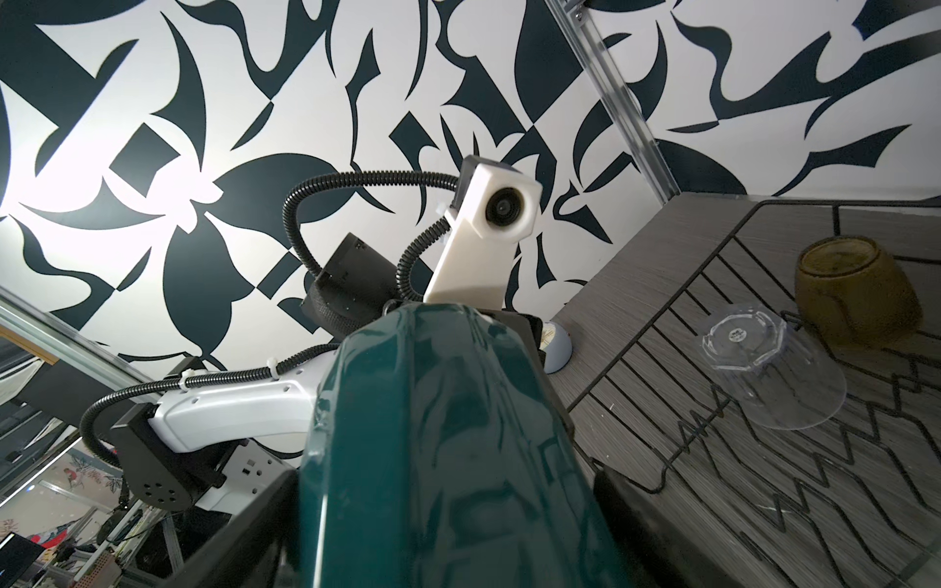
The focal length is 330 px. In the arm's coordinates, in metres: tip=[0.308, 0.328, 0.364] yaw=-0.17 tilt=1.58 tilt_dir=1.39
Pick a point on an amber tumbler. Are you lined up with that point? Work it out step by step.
Amber tumbler: pixel (838, 299)
Going straight down, the gripper lands at: (445, 484)
Error right in the picture ≈ 0.233 m
Error up in the picture ≈ 0.191 m
Picture right, in the arm's axes = (cos(yaw), sin(yaw)) = (cos(-0.17), sin(-0.17)) = (0.986, -0.169)
Picture up, in the arm's axes = (-sin(yaw), cos(yaw)) = (0.169, 0.986)
Move = error right × picture right + error up × picture up = 0.233 × (0.986, -0.169) + 0.191 × (0.169, 0.986) = (0.262, 0.149) m
Target = tip + move = (0.308, 0.328) + (0.262, 0.149) = (0.570, 0.477) m
Length of the move = √(0.262² + 0.149²) = 0.301 m
Lined up (within 0.02 m)? 0.301 ≥ 0.02, so no
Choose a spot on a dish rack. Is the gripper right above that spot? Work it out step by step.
Dish rack: pixel (825, 497)
Going straight down, the gripper lands at: (445, 484)
Error right in the picture ≈ 0.126 m
Error up in the picture ≈ 0.113 m, ignoring height (the point only appears below the landing spot because of the viewpoint)
Picture right, in the arm's axes = (cos(yaw), sin(yaw)) = (cos(-0.17), sin(-0.17)) = (0.986, -0.169)
Picture up, in the arm's axes = (-sin(yaw), cos(yaw)) = (0.169, 0.986)
Move = error right × picture right + error up × picture up = 0.126 × (0.986, -0.169) + 0.113 × (0.169, 0.986) = (0.143, 0.090) m
Target = tip + move = (0.308, 0.328) + (0.143, 0.090) = (0.451, 0.418) m
Length of the move = √(0.143² + 0.090²) = 0.169 m
Lined up (within 0.02 m)? 0.169 ≥ 0.02, so no
